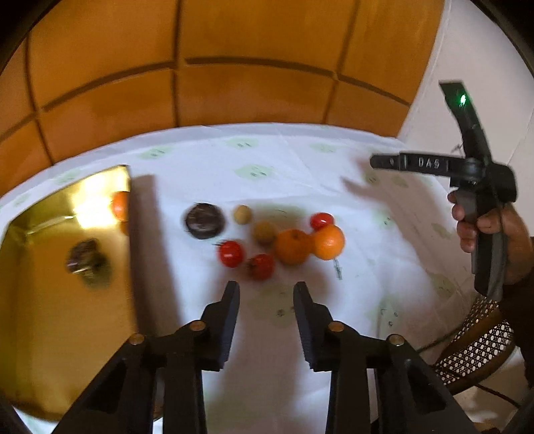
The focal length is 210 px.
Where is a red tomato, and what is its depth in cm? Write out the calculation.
Pixel: (230, 252)
Edge pixels: (230, 240), (230, 267)
Size in the image = 267 - 240 = 27 px
Actual size ≈ 2.7 cm
Depth = focal length * actual size / size in the image = 210 * 2.7 / 27 = 21.0 cm
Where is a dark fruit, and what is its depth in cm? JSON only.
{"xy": [204, 219], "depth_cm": 21.7}
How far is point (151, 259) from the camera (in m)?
0.197
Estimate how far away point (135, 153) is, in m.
0.316
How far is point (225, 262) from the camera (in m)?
0.198
